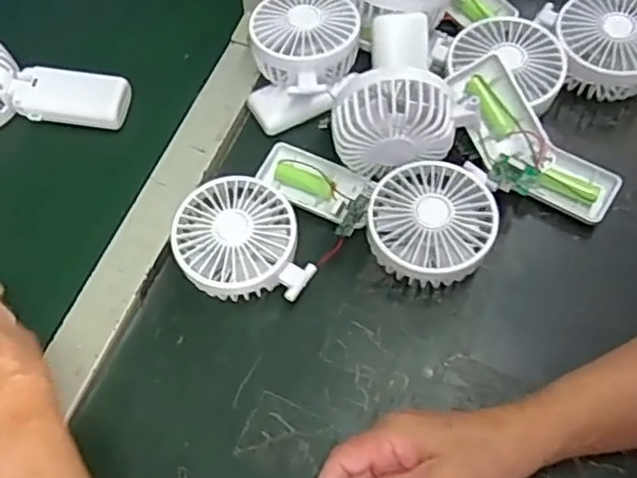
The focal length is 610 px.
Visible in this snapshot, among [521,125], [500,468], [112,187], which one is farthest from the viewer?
[112,187]

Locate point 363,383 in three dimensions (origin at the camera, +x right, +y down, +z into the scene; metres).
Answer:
(0.030, 0.099, 0.420)

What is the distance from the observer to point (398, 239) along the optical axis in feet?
1.417

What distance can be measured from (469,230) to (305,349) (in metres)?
0.141

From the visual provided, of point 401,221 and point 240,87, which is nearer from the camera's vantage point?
point 401,221

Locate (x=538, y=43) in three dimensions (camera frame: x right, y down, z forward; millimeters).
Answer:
(168, -150, 490)

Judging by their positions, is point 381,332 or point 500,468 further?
point 381,332

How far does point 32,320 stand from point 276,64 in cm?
27.4

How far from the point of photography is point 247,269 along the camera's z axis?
417 mm

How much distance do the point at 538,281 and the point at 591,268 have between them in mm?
40

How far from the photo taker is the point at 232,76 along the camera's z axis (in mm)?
527

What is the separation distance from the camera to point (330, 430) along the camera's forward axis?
16.03 inches

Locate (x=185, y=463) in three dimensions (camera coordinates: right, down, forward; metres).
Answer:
(-0.090, 0.151, 0.399)

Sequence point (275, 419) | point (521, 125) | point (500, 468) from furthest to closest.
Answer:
point (521, 125), point (275, 419), point (500, 468)

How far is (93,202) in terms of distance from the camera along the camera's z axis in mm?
507

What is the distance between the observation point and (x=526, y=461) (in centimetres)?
34.1

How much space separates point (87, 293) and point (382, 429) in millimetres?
238

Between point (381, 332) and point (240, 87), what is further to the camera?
point (240, 87)

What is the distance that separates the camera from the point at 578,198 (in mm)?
467

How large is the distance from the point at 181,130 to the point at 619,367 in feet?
1.171

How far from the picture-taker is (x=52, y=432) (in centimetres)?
32.6

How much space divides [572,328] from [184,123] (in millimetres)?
334

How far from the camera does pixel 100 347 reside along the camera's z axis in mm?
427
